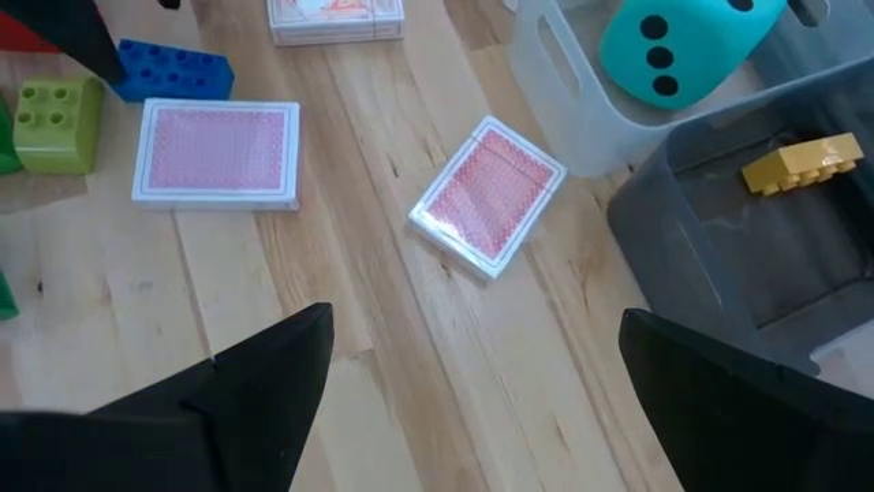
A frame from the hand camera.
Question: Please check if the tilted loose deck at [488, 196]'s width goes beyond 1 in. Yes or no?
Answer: Yes

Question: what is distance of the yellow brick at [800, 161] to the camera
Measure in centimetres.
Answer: 29.3 cm or so.

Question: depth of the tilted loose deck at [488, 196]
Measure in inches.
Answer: About 11.1 in from the camera.

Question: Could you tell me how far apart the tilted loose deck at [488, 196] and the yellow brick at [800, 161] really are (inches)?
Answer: It comes to 8.4 in.

